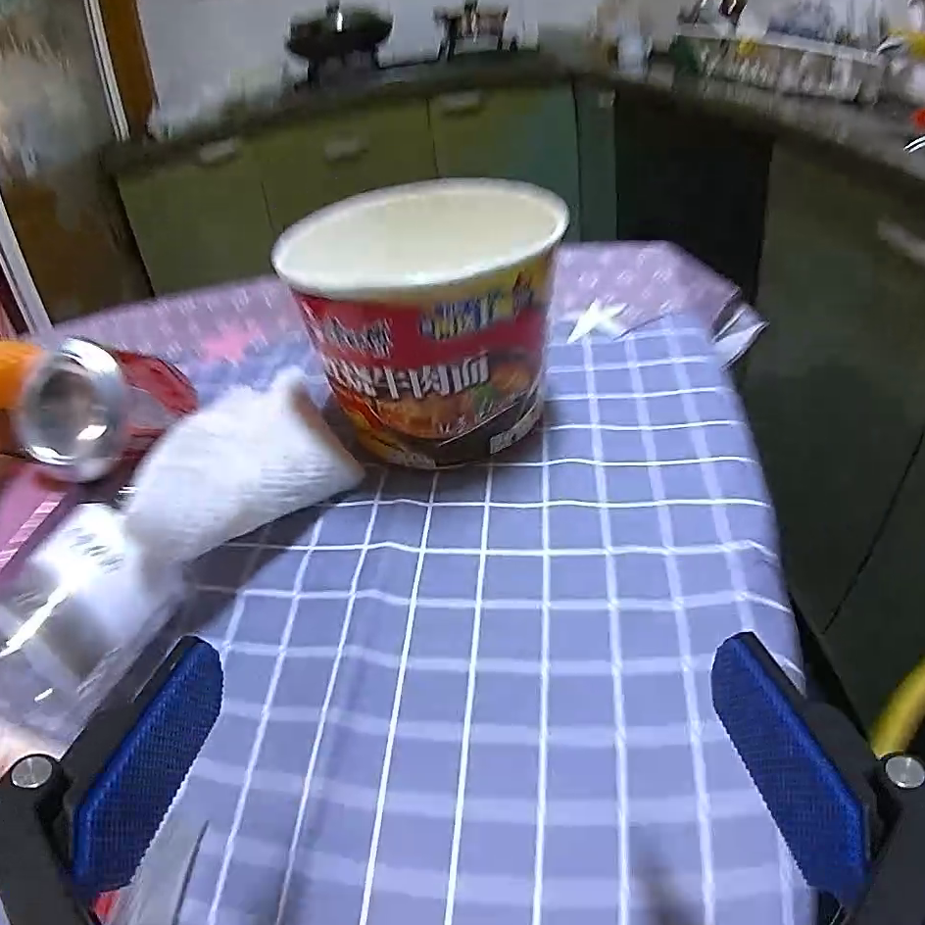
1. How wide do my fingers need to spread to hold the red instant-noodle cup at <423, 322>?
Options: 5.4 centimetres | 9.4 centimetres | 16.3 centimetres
9.4 centimetres
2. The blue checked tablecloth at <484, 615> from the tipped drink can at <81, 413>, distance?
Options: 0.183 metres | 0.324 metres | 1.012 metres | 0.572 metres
0.183 metres
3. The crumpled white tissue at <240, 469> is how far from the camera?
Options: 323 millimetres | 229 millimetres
229 millimetres
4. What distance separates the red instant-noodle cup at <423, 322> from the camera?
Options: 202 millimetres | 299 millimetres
202 millimetres
